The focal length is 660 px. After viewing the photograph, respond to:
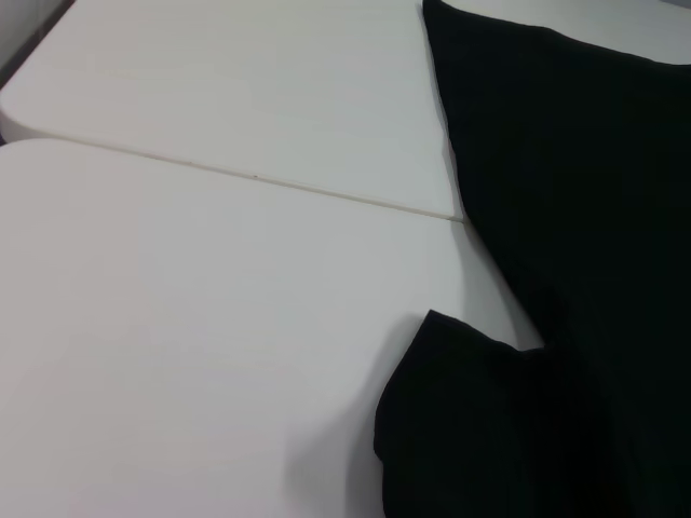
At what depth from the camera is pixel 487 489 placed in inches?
9.05

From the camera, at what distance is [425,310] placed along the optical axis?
29.1cm

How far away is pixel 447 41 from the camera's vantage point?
0.535 m

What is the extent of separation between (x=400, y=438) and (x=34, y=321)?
13.6 cm

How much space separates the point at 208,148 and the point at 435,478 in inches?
7.99

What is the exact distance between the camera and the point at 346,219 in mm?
327

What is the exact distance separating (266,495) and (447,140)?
10.81 inches

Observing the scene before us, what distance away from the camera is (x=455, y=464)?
0.233 meters

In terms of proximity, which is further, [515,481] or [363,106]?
[363,106]

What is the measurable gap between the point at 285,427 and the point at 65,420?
7.1cm

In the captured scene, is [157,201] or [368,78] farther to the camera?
[368,78]

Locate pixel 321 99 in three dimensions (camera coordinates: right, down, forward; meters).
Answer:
(-0.010, -0.103, 0.415)

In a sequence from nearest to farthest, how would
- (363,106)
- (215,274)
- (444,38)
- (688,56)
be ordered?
(215,274)
(363,106)
(444,38)
(688,56)

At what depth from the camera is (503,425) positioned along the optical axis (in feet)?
0.826

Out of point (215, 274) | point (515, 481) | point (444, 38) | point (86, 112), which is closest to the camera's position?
point (515, 481)

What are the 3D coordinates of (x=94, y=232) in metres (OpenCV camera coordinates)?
(-0.102, -0.013, 0.277)

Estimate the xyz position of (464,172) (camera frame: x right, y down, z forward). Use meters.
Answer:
(0.075, -0.054, 0.388)

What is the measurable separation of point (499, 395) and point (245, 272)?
116mm

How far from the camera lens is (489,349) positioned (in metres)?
0.278

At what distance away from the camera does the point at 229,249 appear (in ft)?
0.949

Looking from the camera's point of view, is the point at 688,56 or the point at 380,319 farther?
the point at 688,56

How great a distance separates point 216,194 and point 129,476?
15.1 centimetres

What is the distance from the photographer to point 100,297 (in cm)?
25.1
